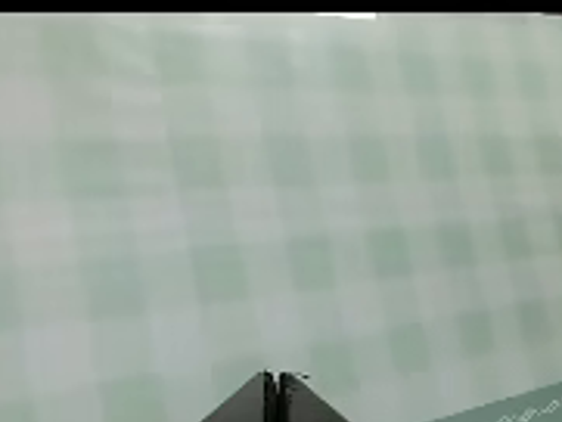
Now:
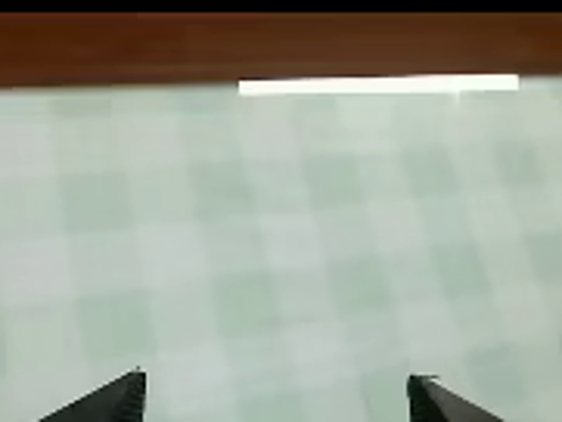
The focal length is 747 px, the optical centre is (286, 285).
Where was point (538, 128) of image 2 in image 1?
[376, 47]
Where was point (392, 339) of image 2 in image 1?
[226, 216]
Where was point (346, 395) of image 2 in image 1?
[179, 260]
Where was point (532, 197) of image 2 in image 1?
[363, 107]
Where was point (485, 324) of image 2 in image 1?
[310, 213]
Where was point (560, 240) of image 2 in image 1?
[383, 149]
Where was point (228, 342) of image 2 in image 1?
[72, 200]
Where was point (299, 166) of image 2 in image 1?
[153, 45]
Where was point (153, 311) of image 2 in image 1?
[0, 162]
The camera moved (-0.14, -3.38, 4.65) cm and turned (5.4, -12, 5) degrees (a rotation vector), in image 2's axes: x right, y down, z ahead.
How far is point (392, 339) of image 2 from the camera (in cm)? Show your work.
In image 1: (226, 216)
Lens distortion: small
With the camera's turn undone = (226, 216) rotated by (-5.4, 12, -5) degrees = (380, 285)
Parallax in y = 285 − 339 = -54 px
Pixels from centre = 285 − 285 = 0 px
Depth = (focal length × move down − pixels from centre × move ahead) ÷ parallax = (747 × (-3.38) − 0 × 4.65) ÷ (-54) = (-2524.86 − 0) ÷ (-54) = -2524.86 ÷ (-54) = 46.8 cm
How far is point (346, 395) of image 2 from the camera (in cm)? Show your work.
In image 1: (179, 260)
Lens distortion: small
With the camera's turn undone = (179, 260) rotated by (-5.4, 12, -5) degrees = (337, 333)
Parallax in y = 333 − 395 = -62 px
Pixels from centre = 333 − 285 = 48 px
Depth = (focal length × move down − pixels from centre × move ahead) ÷ parallax = (747 × (-3.38) − 48 × 4.65) ÷ (-62) = (-2524.86 − 223.2) ÷ (-62) = -2748.06 ÷ (-62) = 44.3 cm
